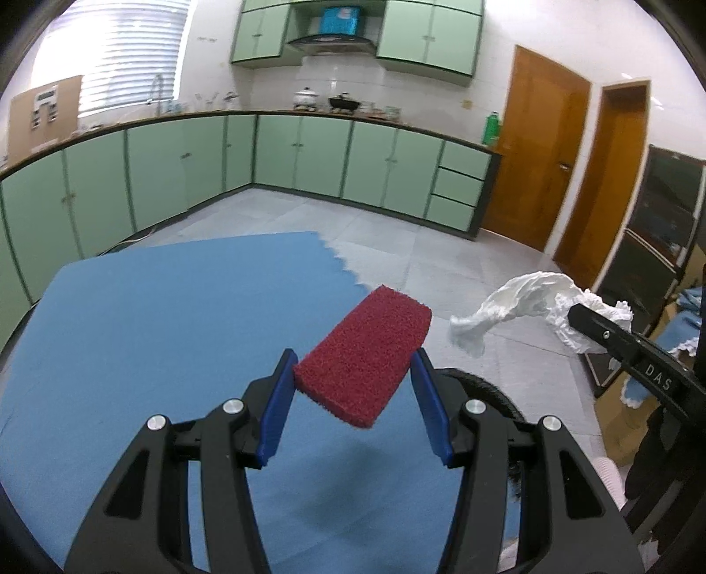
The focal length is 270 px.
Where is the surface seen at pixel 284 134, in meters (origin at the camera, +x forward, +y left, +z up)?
(2.060, 0.630, 1.375)

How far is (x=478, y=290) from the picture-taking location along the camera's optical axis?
1478 mm

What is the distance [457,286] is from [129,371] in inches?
59.42

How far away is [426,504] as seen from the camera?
157 mm

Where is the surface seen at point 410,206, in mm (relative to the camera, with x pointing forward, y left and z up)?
(2115, -450, 678)

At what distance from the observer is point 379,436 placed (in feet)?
0.677

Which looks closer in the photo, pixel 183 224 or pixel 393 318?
pixel 393 318

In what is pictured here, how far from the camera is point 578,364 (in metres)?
1.041

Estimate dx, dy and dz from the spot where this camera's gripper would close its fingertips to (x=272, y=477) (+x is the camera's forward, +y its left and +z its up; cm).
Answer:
(3.1, 6.3, -10.6)

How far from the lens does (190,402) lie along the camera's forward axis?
0.194m

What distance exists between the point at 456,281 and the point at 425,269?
0.200 meters

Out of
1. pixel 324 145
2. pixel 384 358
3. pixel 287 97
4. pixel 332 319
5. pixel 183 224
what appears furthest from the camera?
pixel 287 97

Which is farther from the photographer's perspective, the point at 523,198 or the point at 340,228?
the point at 523,198

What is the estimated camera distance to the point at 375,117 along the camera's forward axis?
1.919 m

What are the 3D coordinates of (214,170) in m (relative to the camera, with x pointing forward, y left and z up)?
(1.812, 1.130, 0.956)

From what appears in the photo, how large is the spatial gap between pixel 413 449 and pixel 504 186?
2739mm

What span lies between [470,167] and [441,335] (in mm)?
1427

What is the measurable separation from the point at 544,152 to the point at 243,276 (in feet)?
9.393

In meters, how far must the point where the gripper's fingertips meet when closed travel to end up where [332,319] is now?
0.184

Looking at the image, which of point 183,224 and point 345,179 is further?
point 345,179

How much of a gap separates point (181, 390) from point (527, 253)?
9.025 ft

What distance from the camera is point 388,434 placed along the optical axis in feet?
0.683

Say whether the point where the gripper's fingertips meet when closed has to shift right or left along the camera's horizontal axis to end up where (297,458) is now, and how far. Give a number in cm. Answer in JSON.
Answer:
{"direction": "left", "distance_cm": 4.5}

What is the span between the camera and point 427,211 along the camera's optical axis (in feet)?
6.877

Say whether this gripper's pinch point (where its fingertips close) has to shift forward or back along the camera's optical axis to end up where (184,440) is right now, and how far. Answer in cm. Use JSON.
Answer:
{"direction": "back", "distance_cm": 6.9}

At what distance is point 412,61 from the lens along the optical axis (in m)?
1.542

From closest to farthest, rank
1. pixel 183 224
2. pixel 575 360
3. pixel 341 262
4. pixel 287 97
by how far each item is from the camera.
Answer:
pixel 341 262 < pixel 575 360 < pixel 183 224 < pixel 287 97
